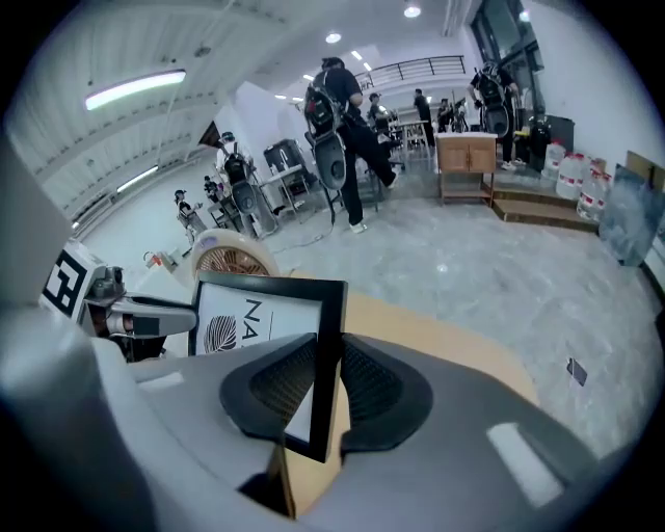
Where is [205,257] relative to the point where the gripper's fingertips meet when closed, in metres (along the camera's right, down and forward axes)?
(-0.347, -0.061, 0.261)

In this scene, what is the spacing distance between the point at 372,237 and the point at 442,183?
3.534 feet

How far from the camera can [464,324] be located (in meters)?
0.640

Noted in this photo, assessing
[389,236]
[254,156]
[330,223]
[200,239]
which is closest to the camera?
[200,239]

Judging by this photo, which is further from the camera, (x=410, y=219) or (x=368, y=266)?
(x=410, y=219)

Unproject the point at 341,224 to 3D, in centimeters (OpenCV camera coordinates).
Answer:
(11.8, -44.0, 193.4)

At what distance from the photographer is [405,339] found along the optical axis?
11.98 inches

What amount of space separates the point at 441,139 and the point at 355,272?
60.48 inches

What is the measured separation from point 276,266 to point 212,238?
0.188 meters

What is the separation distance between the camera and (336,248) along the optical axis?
1.554m

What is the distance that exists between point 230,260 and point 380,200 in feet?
7.149

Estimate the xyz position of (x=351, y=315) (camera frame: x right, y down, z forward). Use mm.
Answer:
(53, 147, 401)

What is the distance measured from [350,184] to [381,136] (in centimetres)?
119.5

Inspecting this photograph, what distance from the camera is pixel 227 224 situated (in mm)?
4204

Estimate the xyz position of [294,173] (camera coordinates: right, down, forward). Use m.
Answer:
(-0.579, -1.348, 2.213)

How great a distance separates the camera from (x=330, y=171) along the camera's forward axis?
1.092 metres

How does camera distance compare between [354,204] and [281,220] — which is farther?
[281,220]

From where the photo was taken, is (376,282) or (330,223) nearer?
(376,282)

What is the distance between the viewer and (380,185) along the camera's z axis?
199.9 cm

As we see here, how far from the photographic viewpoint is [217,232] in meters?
0.345

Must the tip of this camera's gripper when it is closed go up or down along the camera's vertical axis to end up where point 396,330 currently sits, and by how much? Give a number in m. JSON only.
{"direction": "down", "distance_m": 0.111}

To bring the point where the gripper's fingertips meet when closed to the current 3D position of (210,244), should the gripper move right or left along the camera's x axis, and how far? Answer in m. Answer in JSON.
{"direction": "left", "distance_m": 0.312}

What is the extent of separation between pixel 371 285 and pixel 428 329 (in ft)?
2.527

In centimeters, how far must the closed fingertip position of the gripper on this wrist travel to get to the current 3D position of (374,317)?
30.6

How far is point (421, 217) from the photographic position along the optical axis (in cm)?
150.8

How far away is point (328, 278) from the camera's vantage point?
1.263 meters

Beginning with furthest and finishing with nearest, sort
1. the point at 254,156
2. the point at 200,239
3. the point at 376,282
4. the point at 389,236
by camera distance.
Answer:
the point at 254,156 → the point at 389,236 → the point at 376,282 → the point at 200,239
